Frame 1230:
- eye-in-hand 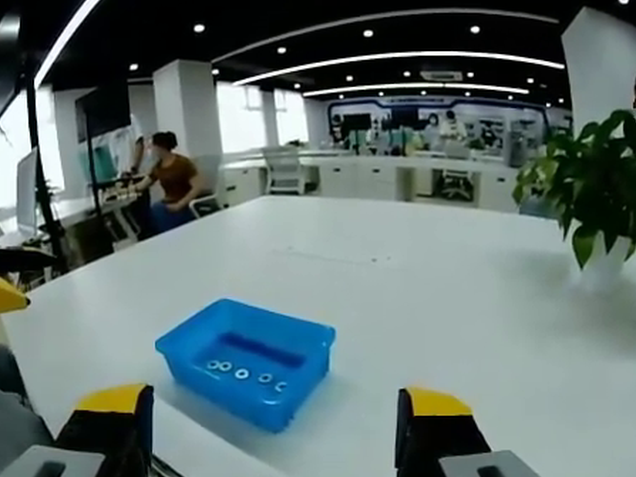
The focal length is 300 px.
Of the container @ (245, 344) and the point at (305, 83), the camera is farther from the point at (305, 83).
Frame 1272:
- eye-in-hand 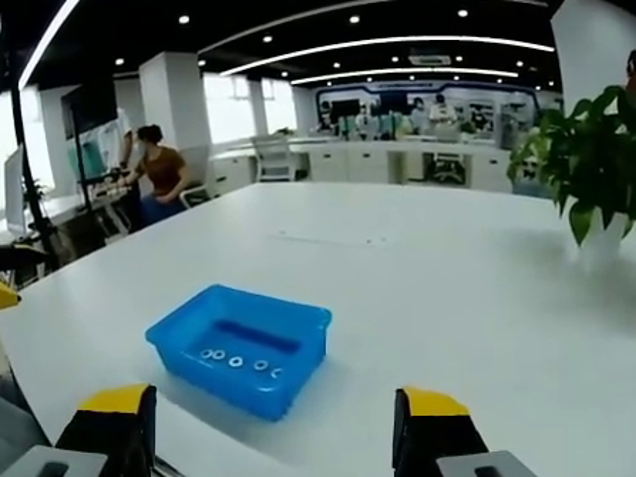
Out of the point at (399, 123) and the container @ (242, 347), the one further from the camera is the point at (399, 123).
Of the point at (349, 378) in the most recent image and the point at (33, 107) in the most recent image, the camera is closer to the point at (349, 378) in the most recent image.
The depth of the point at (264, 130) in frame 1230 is 5.56 m.
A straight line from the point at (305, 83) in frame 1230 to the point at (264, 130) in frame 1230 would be 1.27 m long.
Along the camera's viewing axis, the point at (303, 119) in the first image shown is 5.72 m out.
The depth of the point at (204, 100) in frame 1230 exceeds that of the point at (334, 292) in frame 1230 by 3.33 m.
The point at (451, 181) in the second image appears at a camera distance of 4.46 m.
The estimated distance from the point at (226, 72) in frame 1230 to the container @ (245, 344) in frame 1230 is 5.55 m.
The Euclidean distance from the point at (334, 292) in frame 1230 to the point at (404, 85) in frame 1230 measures 5.67 m.
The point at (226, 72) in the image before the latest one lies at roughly 4.67 m from the camera.
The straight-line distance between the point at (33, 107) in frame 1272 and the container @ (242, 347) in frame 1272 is 4.82 m.
